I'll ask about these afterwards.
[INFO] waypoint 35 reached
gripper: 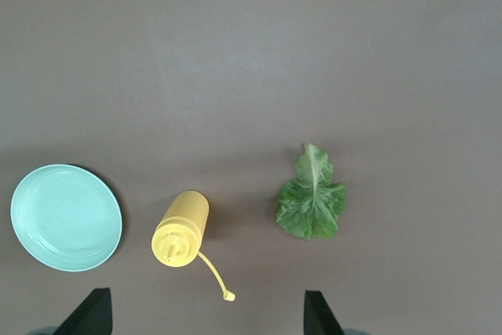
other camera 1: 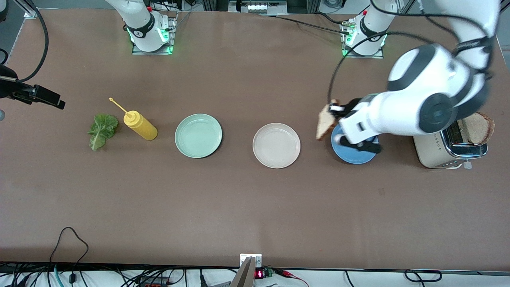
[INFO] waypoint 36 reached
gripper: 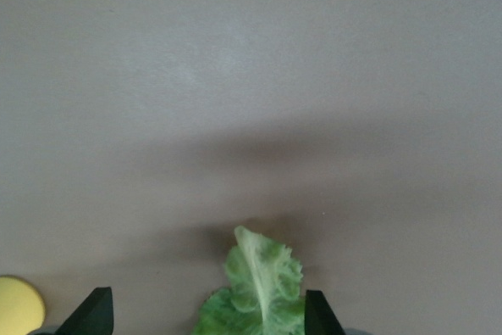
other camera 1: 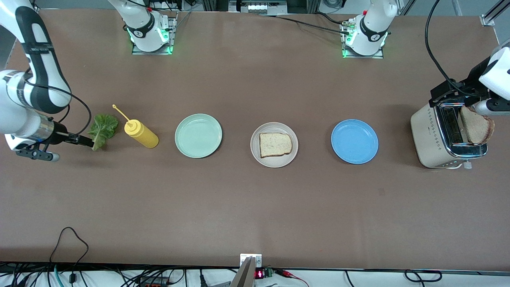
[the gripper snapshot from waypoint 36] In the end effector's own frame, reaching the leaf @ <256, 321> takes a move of 3.1 centimetres to the right, 7.1 centimetres down and 9.9 centimetres forward.
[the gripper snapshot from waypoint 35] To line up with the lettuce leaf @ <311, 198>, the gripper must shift right.
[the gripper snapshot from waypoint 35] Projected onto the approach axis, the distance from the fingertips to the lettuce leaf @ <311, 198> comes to 38.9 centimetres.
